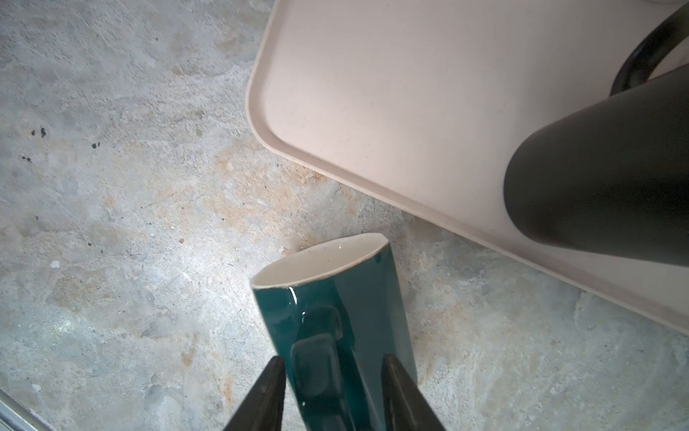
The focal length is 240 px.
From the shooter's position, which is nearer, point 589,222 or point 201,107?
point 589,222

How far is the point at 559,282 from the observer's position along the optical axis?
0.185 m

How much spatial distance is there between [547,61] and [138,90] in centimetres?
31.8

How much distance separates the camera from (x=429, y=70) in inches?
7.12

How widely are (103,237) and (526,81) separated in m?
0.359

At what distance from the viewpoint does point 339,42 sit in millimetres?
185

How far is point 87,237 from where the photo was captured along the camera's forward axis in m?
0.211

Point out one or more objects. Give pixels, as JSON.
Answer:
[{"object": "handle", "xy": [317, 350]}]

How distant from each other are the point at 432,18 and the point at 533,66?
0.262 feet

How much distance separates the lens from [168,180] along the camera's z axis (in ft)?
0.665

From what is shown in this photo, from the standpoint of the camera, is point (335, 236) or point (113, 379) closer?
point (335, 236)

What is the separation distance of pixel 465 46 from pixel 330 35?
0.101 m

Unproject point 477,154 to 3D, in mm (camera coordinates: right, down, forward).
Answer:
(109, -52, 182)

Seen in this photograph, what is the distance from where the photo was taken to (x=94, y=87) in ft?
0.666

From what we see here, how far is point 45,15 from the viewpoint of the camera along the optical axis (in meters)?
0.202

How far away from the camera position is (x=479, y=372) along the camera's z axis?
0.634ft

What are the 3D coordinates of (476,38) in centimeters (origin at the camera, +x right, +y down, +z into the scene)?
(10.5, -13.0, 17.7)

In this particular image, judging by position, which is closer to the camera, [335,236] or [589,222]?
[589,222]
